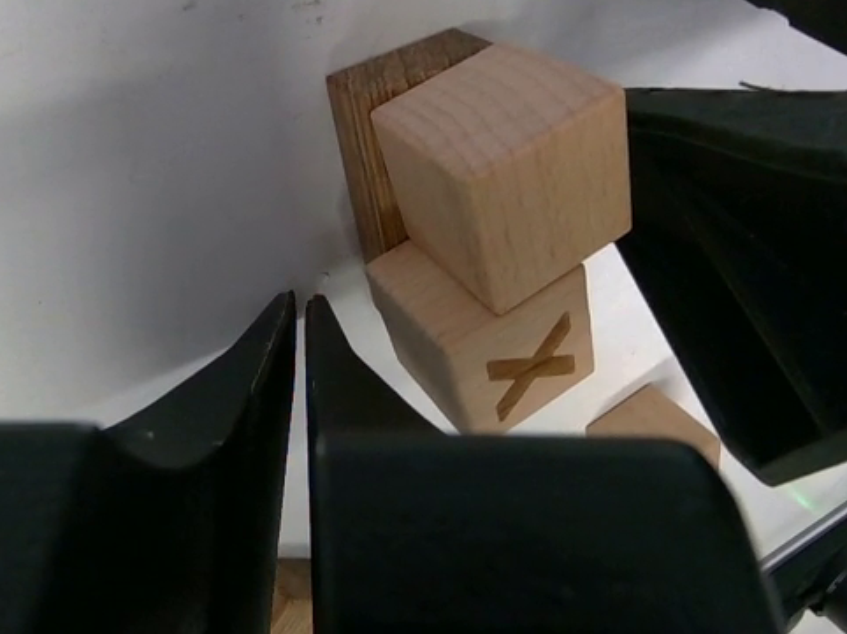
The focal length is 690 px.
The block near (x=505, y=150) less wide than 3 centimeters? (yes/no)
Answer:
No.
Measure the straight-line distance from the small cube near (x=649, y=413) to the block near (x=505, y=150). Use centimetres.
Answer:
Measured in 3D, the distance from the small cube near (x=649, y=413) to the block near (x=505, y=150) is 17.2 centimeters.
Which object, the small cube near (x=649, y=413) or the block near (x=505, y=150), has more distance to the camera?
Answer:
Between the small cube near (x=649, y=413) and the block near (x=505, y=150), the greater distance from the camera belongs to the small cube.
